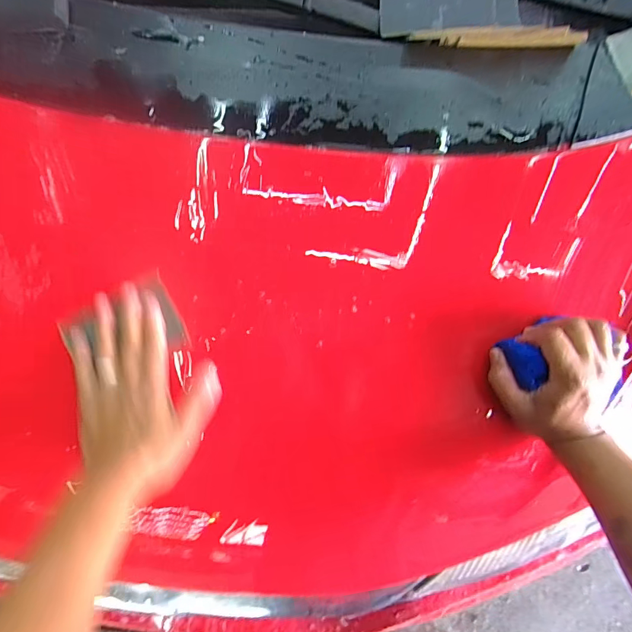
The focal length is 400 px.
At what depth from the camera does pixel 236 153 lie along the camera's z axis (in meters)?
0.443

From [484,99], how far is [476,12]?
138 millimetres

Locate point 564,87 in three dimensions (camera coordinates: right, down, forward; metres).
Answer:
(0.293, -0.269, 0.488)

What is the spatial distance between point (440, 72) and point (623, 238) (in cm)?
28.8

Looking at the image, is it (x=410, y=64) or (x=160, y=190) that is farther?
(x=410, y=64)

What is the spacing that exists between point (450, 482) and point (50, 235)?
56.1cm

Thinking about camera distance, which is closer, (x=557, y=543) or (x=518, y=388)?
(x=518, y=388)

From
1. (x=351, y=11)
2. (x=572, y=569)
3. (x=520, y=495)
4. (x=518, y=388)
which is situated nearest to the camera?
(x=518, y=388)

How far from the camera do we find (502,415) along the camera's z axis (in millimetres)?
443

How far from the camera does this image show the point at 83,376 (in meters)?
0.404

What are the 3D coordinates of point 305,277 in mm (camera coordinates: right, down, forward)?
(-11, -40, 424)

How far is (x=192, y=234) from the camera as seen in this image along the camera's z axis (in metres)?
0.429

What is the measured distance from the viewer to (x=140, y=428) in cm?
37.5

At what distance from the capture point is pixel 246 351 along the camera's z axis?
16.72 inches

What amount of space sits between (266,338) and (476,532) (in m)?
0.410

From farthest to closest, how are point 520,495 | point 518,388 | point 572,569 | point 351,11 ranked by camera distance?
point 572,569, point 351,11, point 520,495, point 518,388

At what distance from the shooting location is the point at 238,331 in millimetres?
425

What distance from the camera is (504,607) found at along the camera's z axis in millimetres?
1085

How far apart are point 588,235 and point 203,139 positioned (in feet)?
1.509

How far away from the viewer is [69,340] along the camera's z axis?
1.359ft

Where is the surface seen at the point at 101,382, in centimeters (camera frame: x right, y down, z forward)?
(-21.3, 6.6, 39.9)

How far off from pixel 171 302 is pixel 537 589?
1323mm
